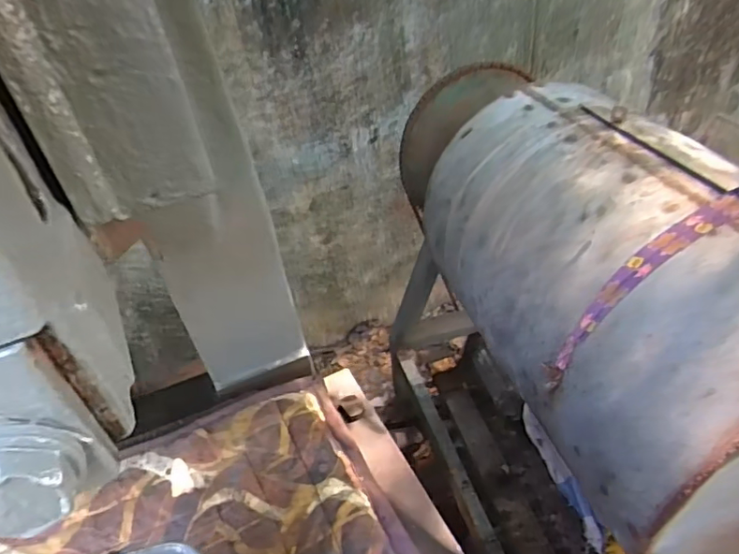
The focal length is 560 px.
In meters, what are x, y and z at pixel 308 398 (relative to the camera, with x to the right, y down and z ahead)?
(-0.070, 0.146, 0.654)

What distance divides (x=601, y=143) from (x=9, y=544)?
89.2 cm

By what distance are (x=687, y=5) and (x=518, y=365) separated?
5.440 ft

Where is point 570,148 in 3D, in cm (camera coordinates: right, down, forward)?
(31.1, -18.9, 87.7)

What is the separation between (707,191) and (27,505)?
75.2 centimetres

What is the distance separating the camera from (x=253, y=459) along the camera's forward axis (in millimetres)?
592

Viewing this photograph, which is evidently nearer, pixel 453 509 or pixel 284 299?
pixel 284 299

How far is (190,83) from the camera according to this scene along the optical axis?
446 mm

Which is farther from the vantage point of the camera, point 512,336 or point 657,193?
point 512,336

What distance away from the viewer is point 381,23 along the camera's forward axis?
62.63 inches

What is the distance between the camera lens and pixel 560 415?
0.719m

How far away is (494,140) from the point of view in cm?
101.7

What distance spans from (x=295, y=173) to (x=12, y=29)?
137.2cm

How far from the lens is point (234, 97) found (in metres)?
1.522

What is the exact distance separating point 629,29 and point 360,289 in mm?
1209

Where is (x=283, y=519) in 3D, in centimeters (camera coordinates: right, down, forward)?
(-8.4, 24.2, 53.1)

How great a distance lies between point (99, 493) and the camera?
22.53 inches

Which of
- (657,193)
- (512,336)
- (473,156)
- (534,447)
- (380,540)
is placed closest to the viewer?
(380,540)

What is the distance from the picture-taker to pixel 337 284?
1876mm

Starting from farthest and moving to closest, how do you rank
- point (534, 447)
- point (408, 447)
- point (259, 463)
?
point (408, 447) > point (534, 447) > point (259, 463)

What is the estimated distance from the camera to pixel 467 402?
5.176ft

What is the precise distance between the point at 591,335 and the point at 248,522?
45.0cm

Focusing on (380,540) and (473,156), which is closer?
(380,540)
